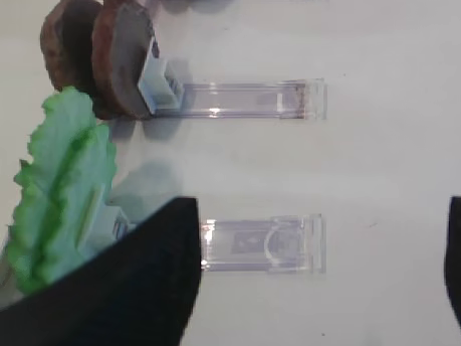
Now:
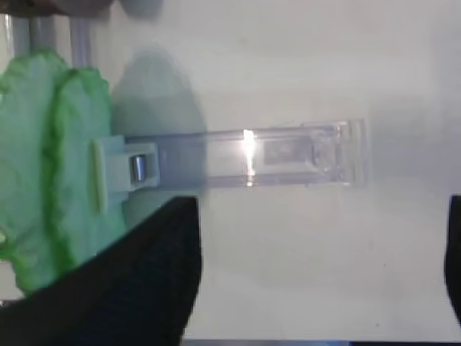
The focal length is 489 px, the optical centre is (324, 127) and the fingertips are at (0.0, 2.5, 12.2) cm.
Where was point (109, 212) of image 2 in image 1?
[84, 250]
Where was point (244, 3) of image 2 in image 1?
[239, 133]
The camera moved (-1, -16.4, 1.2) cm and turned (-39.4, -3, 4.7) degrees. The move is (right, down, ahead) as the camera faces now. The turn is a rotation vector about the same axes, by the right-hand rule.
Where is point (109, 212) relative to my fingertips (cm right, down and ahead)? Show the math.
In image 1: (84, 250)
Lens distortion: small
With the camera's turn undone = (84, 250) rotated by (39.4, 3, -4.7) degrees = (100, -82)
Disparity in y = -82 - 212 = -294 px
Pixels from centre = -82 - 127 = -209 px
Depth = (focal length * move down - pixels from centre * move ahead) / disparity = (489 * (-16.4) - (-209) * 1.2) / (-294) = (-8019.6 - (-250.8)) / (-294) = -7768.8 / (-294) = 26.4 cm
Right of the camera = (x - centre x) * depth / focal length = (109 - 324) * 26.4 / 489 = -11.6 cm
Down from the camera = (y - centre y) * depth / focal length = (212 - 127) * 26.4 / 489 = 4.6 cm
Offset = (right, down, depth) - fingertips = (-11.6, 4.6, 26.4) - (0.0, 2.5, 12.2) = (-11.6, 2.1, 14.2) cm
If I closed now, would that point be between the fingertips? no
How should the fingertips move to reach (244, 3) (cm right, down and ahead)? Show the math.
In image 1: (239, 133)
Lens distortion: small
With the camera's turn undone = (239, 133) rotated by (39.4, 3, -4.7) degrees = (231, -253)
Disparity in y = -253 - 3 = -256 px
Pixels from centre = -253 - 127 = -380 px
Depth = (focal length * move down - pixels from centre * move ahead) / disparity = (489 * (-16.4) - (-380) * 1.2) / (-256) = (-8019.6 - (-456)) / (-256) = -7563.6 / (-256) = 29.5 cm
Right of the camera = (x - centre x) * depth / focal length = (244 - 324) * 29.5 / 489 = -4.8 cm
Down from the camera = (y - centre y) * depth / focal length = (3 - 127) * 29.5 / 489 = -7.5 cm
Offset = (right, down, depth) - fingertips = (-4.8, -7.5, 29.5) - (0.0, 2.5, 12.2) = (-4.8, -10.0, 17.3) cm
If I closed now, would that point be between the fingertips? no
